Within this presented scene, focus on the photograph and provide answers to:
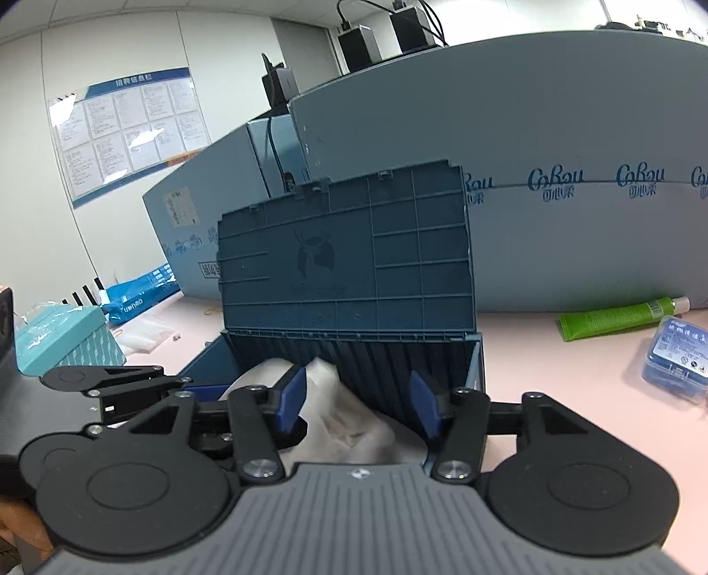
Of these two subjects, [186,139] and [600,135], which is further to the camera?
[186,139]

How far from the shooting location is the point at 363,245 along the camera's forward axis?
0.200 metres

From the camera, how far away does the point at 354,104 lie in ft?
0.958

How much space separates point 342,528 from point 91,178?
89.29 inches

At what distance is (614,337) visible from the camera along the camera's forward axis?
240mm

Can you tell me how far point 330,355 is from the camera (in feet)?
0.734

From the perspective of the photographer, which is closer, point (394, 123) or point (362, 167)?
point (394, 123)

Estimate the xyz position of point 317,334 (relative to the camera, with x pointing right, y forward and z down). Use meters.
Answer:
(-0.027, 0.220, 0.028)

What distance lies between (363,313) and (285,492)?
0.158 m

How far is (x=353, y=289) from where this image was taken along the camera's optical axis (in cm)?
20.6

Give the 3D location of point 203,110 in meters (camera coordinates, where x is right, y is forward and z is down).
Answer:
(-1.200, 2.079, -1.428)

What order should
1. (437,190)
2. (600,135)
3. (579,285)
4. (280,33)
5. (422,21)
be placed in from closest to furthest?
1. (437,190)
2. (600,135)
3. (579,285)
4. (422,21)
5. (280,33)

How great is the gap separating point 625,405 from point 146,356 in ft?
2.156

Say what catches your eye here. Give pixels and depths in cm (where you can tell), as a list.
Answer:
- green tube (620, 316): 24.2 cm
- small clear blue case (677, 358)

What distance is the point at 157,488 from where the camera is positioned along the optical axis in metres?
0.041

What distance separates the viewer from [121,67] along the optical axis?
1.421 m

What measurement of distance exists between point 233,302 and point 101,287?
173.8cm

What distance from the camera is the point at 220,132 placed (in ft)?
7.362
